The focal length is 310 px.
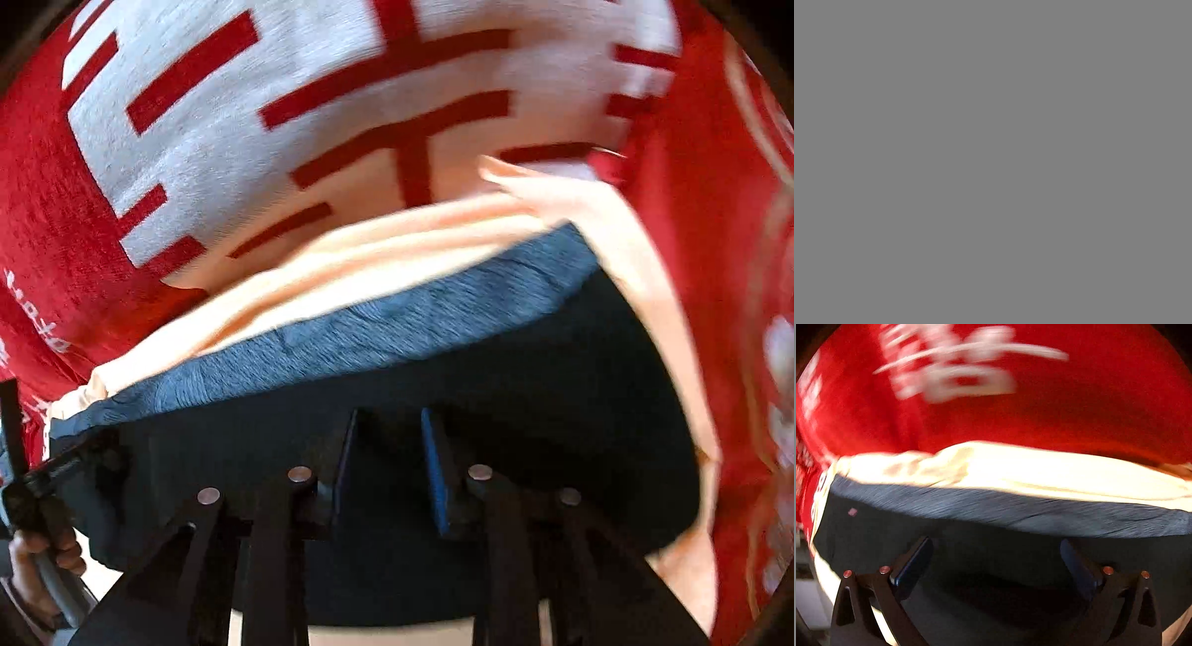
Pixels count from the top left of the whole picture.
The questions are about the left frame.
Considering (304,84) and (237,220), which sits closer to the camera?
(304,84)

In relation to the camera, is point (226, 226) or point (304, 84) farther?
point (226, 226)

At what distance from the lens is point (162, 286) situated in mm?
165

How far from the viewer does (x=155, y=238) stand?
0.128 metres

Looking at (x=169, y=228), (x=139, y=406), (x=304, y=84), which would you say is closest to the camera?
(x=304, y=84)

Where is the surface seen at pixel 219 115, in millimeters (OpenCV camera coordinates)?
(-72, -88, 85)

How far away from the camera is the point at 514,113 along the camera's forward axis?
0.372 feet

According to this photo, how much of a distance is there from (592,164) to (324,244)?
0.175m

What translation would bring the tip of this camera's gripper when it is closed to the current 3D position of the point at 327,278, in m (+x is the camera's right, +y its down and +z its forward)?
(-0.039, -0.067, 0.037)

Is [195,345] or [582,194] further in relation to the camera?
[195,345]

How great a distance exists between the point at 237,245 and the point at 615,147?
244mm

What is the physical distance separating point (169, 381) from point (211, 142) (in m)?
0.166

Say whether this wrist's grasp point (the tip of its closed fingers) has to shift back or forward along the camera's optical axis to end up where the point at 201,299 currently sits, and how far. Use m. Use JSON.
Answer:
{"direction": "forward", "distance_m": 0.066}

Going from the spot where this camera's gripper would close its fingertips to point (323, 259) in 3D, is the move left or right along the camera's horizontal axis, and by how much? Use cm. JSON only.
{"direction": "left", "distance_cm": 4.3}

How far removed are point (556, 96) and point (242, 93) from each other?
5.67 inches

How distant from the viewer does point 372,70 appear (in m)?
0.083

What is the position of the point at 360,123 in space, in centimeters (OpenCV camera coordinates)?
(-1.5, -8.7, 10.6)

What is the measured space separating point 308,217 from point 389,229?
45mm

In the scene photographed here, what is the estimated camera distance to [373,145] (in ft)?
0.389

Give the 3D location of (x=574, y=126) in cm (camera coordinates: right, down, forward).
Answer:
(10.1, -11.6, 12.2)

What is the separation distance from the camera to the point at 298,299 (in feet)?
0.556

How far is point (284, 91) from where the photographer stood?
8.4 cm

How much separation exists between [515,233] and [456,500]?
0.427ft

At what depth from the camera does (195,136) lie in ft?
0.294

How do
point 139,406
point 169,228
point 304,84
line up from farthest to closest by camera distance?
point 139,406 > point 169,228 > point 304,84

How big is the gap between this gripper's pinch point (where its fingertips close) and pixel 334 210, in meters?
0.111

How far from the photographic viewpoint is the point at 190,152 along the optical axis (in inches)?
3.74
